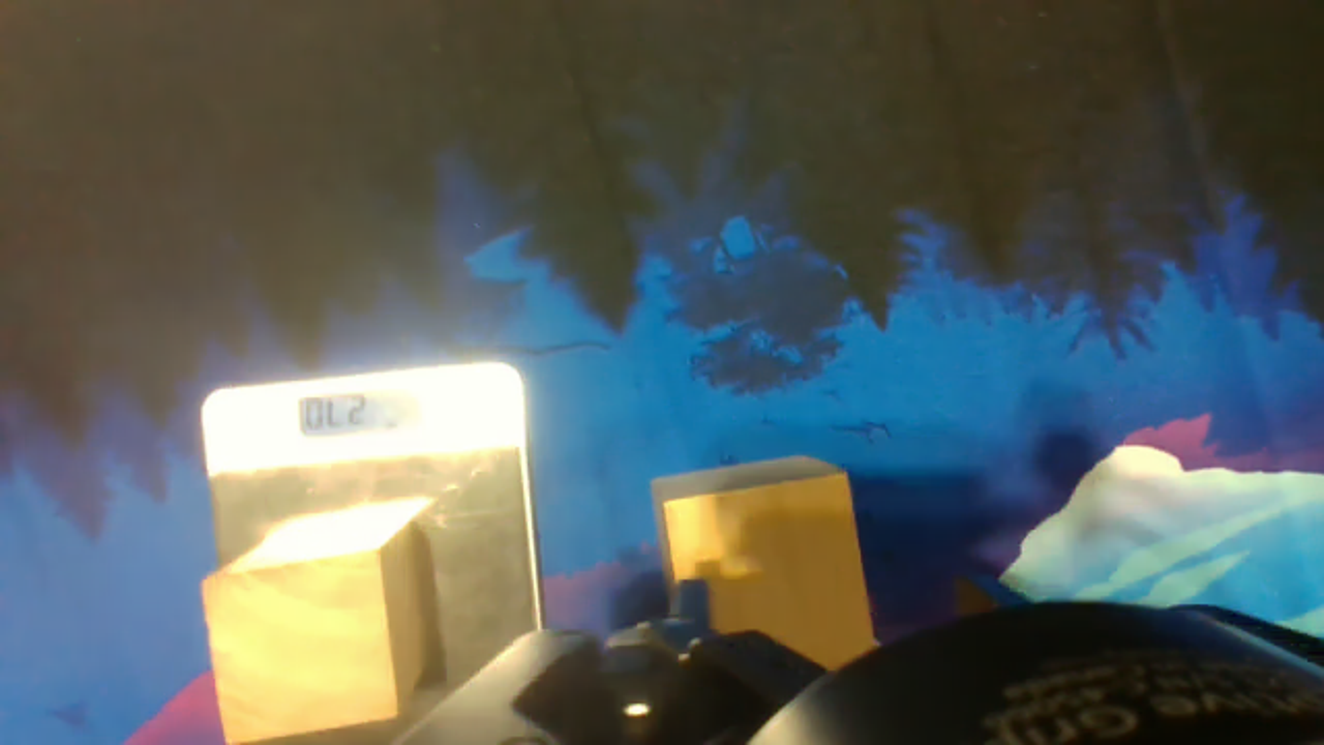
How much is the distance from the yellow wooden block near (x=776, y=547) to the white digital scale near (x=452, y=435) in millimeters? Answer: 120
